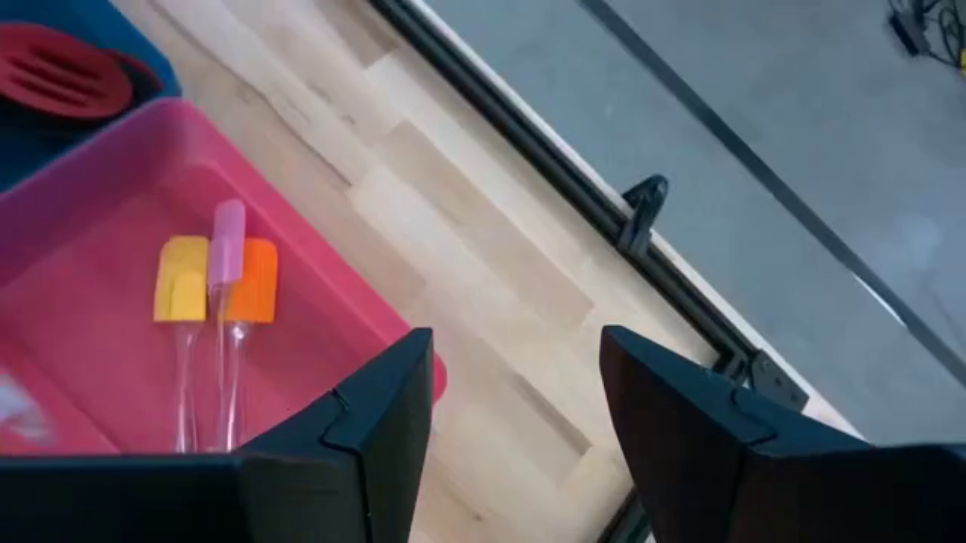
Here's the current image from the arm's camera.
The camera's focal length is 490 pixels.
**What's the fingertip-to-target distance if the target is the pink tray at (129, 193)?**
34.7 cm

